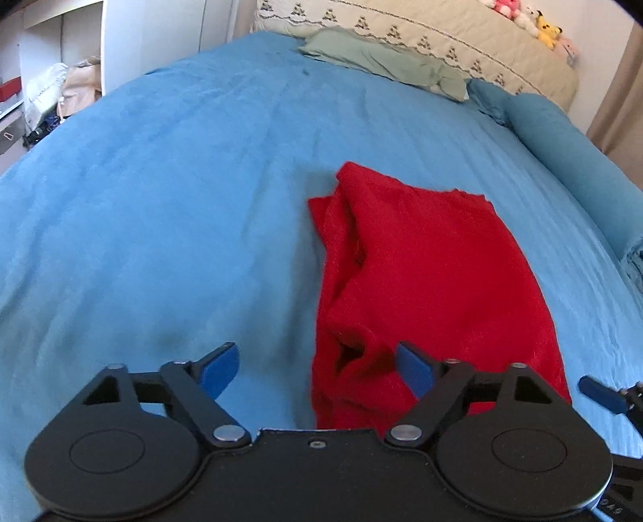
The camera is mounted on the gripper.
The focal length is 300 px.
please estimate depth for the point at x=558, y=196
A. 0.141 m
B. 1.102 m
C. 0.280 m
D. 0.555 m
D.
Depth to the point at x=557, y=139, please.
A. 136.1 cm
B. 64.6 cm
B.
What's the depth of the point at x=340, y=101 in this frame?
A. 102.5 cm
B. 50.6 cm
B.
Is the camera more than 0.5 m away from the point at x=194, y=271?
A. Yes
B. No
B.
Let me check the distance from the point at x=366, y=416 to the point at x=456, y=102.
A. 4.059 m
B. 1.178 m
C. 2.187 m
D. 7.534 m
B.
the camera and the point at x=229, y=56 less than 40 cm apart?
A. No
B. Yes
A.
